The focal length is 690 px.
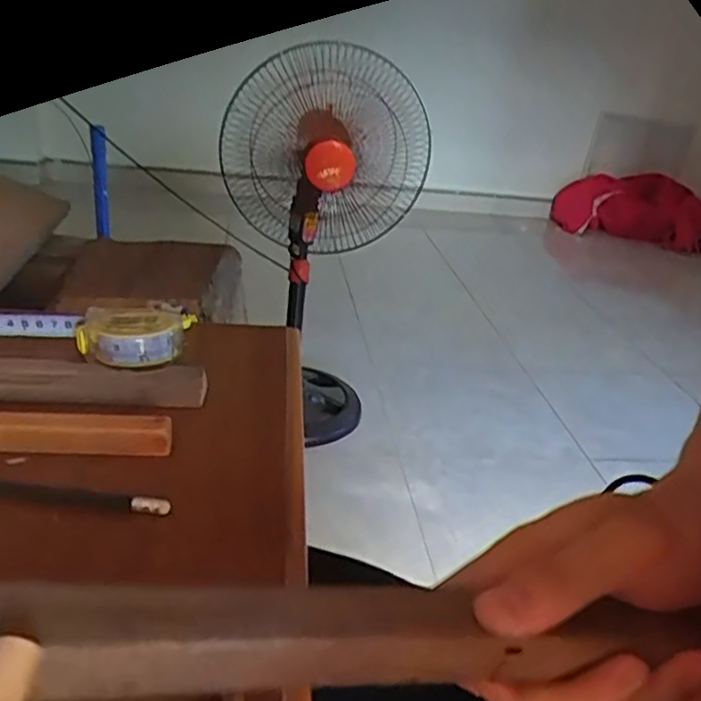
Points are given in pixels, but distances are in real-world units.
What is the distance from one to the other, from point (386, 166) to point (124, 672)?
121.0cm

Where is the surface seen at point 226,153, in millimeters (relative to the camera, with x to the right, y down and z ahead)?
(-231, -368, 1284)

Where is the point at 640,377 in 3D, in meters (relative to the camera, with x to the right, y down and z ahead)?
(0.856, 0.080, 2.023)

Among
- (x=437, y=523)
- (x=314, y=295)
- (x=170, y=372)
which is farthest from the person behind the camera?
(x=314, y=295)

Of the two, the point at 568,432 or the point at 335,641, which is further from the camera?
the point at 568,432

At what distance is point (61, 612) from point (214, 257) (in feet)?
4.294

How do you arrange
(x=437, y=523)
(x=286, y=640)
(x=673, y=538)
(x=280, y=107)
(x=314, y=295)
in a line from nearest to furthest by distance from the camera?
1. (x=286, y=640)
2. (x=673, y=538)
3. (x=280, y=107)
4. (x=437, y=523)
5. (x=314, y=295)

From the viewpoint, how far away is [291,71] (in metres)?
1.231

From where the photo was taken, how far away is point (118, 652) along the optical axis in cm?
20.0

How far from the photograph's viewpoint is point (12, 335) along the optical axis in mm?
512

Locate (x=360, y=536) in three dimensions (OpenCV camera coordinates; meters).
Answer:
(0.021, 0.385, 1.422)

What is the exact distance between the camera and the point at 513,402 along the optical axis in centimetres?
200.5

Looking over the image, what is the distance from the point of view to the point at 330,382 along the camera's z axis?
5.667 feet

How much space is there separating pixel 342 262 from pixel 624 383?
948 millimetres

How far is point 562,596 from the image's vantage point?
0.230 m

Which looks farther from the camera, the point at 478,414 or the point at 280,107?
the point at 478,414

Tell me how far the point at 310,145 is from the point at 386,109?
6.18 inches

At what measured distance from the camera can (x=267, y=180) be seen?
1453 millimetres

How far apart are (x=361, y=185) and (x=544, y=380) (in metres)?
0.883

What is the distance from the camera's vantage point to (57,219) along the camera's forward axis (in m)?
1.707

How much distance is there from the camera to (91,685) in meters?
0.202

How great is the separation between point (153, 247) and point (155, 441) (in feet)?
3.672

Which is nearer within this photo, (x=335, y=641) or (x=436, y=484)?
(x=335, y=641)
